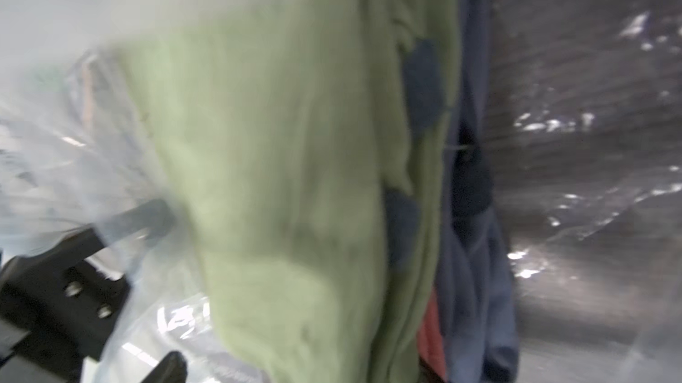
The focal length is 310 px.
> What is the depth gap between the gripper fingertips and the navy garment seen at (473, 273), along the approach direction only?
1.7 cm
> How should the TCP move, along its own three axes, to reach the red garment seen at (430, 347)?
3.7 cm right, 0.8 cm up, 0.0 cm back
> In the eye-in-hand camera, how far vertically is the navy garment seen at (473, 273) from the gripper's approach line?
2.0 cm up
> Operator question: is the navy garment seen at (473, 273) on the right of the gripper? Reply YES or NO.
YES
